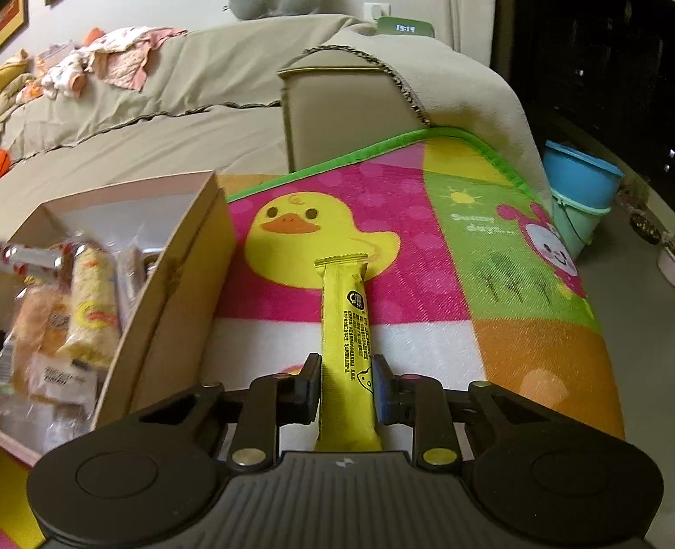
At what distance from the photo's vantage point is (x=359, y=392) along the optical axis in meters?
0.121

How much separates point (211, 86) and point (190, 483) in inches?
40.55

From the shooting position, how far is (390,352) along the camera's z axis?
6.91 inches

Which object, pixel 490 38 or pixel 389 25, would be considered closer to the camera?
pixel 490 38

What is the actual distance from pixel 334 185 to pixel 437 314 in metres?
0.167

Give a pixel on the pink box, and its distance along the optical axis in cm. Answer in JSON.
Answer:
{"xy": [184, 287], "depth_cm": 15.9}

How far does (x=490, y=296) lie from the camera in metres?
0.201

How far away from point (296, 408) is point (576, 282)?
0.267 m

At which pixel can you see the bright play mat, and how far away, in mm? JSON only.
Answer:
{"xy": [492, 261], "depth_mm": 226}

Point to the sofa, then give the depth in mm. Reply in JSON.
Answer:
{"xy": [201, 135], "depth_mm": 640}

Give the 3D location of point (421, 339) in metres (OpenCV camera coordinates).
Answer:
(0.048, 0.037, 0.180)

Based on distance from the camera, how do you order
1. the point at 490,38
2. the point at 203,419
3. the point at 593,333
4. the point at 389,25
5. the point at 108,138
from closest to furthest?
1. the point at 203,419
2. the point at 593,333
3. the point at 490,38
4. the point at 389,25
5. the point at 108,138

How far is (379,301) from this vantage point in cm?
20.3

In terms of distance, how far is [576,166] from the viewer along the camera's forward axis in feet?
2.342

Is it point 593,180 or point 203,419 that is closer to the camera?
point 203,419

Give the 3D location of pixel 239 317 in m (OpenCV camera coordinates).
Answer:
(-0.061, 0.026, 0.196)

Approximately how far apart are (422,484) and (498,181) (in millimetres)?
348

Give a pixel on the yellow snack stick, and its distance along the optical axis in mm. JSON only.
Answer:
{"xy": [345, 339], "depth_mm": 137}

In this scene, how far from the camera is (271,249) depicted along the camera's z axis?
0.241 metres

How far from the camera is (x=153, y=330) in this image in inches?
5.03

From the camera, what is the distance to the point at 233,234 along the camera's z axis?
241 millimetres

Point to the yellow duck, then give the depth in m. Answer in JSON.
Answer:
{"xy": [292, 248], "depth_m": 0.242}
